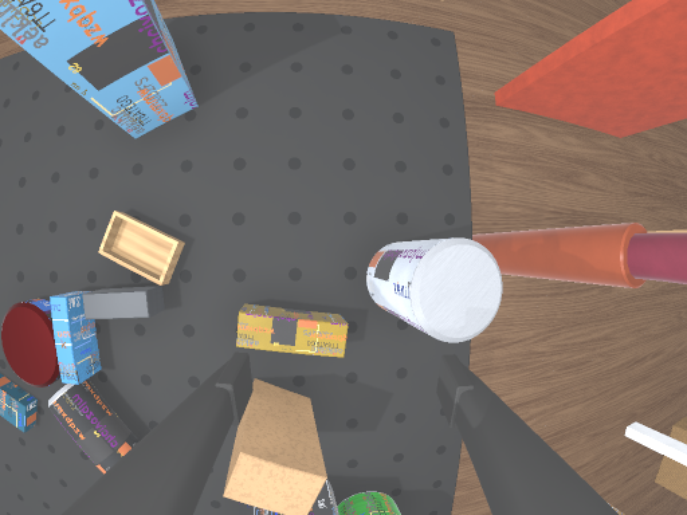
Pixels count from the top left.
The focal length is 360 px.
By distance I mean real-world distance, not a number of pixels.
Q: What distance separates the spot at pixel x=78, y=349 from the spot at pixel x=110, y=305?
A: 58 millimetres.
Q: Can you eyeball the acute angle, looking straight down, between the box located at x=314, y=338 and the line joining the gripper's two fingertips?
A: 7 deg.
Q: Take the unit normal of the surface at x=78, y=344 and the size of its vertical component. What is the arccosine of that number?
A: 89 deg.
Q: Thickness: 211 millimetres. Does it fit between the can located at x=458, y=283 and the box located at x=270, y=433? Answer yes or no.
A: No.
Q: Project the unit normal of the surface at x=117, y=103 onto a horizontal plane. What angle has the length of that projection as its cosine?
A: 0 deg.
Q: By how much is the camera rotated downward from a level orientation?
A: 80 deg.
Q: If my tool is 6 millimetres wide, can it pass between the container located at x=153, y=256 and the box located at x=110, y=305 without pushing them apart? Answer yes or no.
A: No.
